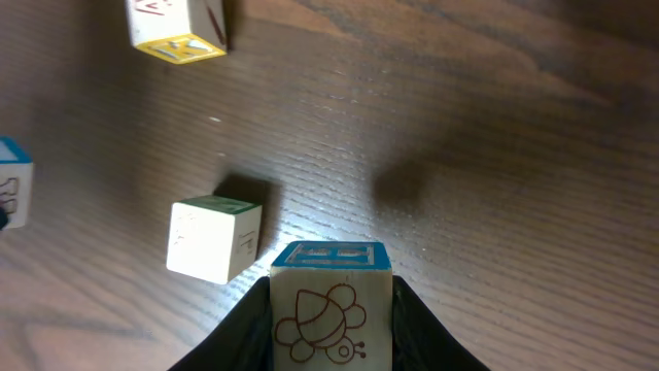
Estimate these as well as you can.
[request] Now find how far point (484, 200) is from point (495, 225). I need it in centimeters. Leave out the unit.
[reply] 1.1
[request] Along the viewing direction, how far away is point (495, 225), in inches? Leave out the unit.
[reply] 5.4
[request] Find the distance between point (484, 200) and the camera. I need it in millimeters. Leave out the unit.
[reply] 139
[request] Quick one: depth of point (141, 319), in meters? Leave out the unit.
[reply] 0.186
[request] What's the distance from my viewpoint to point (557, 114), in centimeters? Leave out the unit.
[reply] 13.0
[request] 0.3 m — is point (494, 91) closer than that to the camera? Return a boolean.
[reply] True
